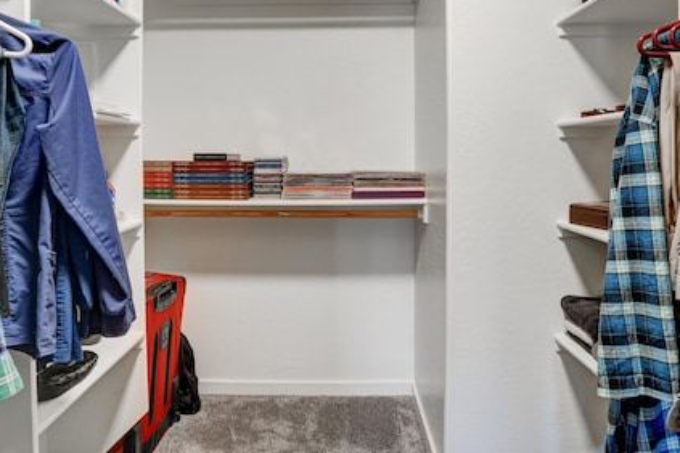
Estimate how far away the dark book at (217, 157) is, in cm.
217.6
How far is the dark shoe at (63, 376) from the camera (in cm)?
137.9
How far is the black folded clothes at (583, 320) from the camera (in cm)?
153.4
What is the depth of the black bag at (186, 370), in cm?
222.3
